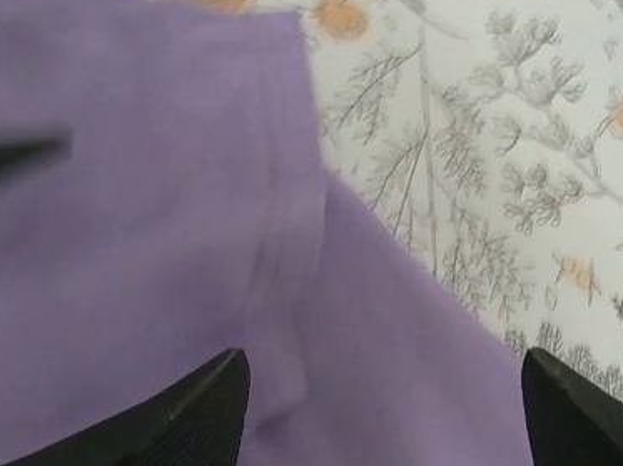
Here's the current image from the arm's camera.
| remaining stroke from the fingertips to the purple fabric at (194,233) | 0.08 metres |
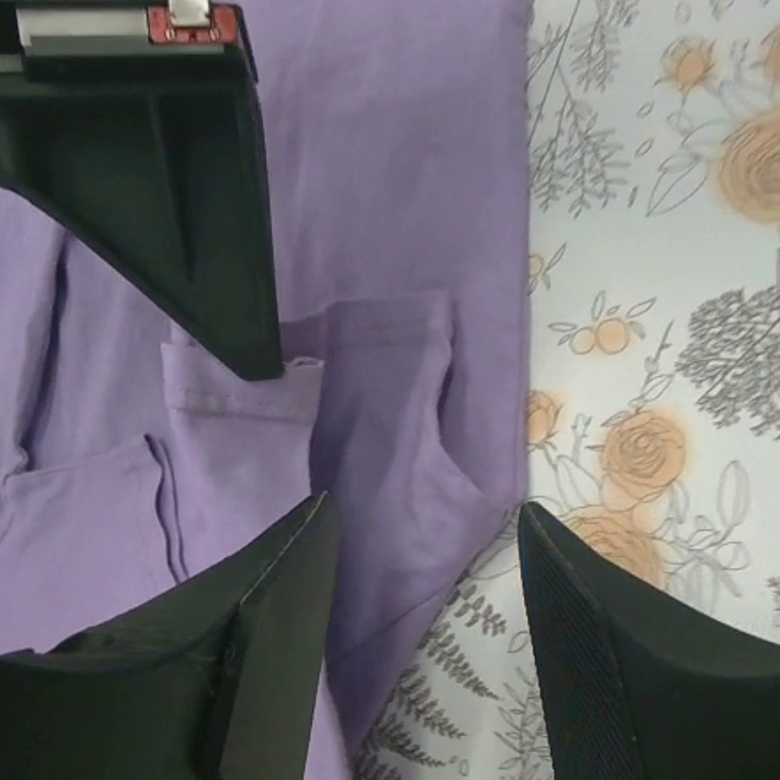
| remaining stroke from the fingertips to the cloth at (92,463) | 0.11 metres |
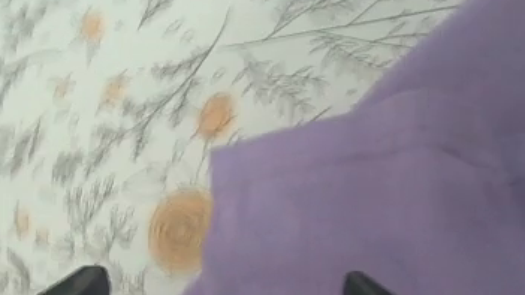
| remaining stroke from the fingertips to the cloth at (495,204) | 0.05 metres |
